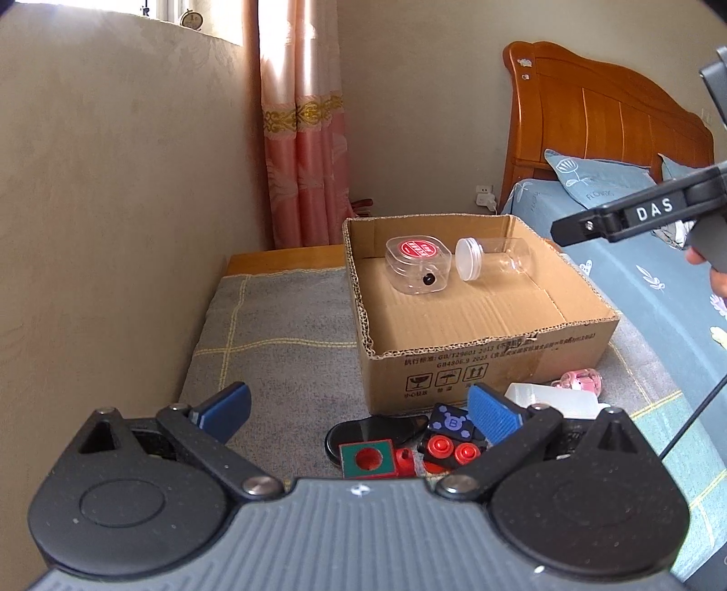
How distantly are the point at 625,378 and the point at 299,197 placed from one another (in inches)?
27.65

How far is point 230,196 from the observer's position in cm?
51.6

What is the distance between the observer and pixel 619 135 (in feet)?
3.597

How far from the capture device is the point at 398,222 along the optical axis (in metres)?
0.436

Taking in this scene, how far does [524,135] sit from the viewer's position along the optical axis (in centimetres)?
111.6

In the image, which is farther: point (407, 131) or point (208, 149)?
point (407, 131)

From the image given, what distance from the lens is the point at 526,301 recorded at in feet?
1.252

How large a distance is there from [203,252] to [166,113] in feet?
0.617

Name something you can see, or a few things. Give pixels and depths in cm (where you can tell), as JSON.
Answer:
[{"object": "white tub", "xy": [552, 400]}, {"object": "box", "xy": [491, 364], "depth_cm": 25.6}, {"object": "pink trinket", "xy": [582, 382], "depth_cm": 26.4}, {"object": "black dish", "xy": [377, 434]}, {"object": "green block", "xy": [366, 462], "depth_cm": 20.3}, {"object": "grey mat", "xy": [282, 346], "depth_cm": 34.2}]

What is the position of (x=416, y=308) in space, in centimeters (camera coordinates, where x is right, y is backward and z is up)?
(6.1, -36.4, -0.3)

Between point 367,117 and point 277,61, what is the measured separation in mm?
759

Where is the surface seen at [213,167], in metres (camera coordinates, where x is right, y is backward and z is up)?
(-0.214, -0.436, 0.203)

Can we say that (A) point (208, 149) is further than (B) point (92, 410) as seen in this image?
Yes

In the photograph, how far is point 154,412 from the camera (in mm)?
251

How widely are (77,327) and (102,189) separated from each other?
104 millimetres

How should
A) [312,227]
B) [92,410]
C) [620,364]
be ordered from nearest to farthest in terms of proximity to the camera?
[92,410] → [620,364] → [312,227]

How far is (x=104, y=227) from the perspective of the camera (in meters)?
0.195

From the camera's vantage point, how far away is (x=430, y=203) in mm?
1468
